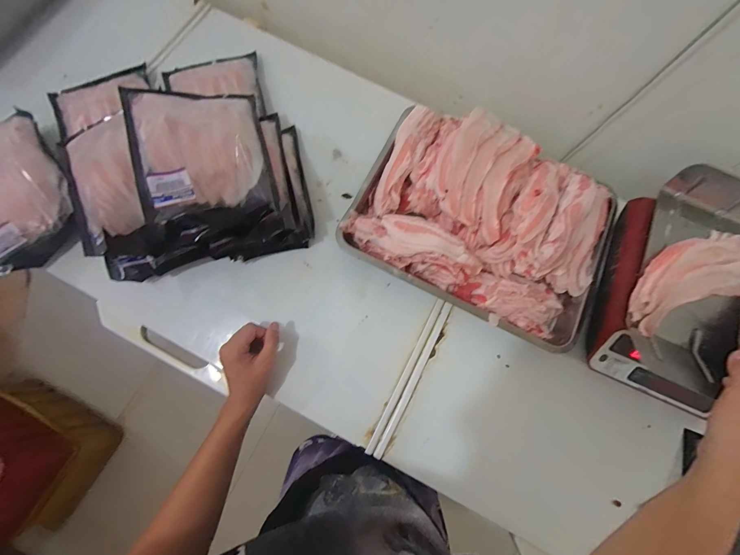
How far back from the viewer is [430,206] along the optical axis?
0.569 meters

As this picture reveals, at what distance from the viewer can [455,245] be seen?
1.746ft

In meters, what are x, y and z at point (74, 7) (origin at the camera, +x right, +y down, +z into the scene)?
(-0.588, -0.538, 0.630)

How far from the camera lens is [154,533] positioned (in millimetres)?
391

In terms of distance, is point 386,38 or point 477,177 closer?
point 477,177

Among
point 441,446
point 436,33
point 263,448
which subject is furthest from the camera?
point 263,448

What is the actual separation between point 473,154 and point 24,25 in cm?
84.6

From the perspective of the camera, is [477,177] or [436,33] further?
[436,33]

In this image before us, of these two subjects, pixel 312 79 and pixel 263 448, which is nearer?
pixel 312 79

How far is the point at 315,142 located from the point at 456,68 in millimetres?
333

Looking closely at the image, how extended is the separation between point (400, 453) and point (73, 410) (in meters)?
1.451

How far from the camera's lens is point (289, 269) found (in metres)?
0.570

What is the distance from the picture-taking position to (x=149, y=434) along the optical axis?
146.2cm

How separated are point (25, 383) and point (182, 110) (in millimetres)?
1632

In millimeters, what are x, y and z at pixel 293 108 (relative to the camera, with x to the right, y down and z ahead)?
(-156, -345, 647)

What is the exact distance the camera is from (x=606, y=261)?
0.592 m

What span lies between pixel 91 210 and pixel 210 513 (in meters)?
0.454

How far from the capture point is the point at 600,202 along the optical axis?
0.566 m

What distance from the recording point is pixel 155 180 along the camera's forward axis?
425 millimetres

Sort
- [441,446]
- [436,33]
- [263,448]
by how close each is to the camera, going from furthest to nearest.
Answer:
[263,448] → [436,33] → [441,446]

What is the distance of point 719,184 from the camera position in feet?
1.619

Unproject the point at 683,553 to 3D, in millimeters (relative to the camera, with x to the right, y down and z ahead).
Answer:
(291, 257, 294)

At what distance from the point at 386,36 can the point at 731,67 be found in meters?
0.552
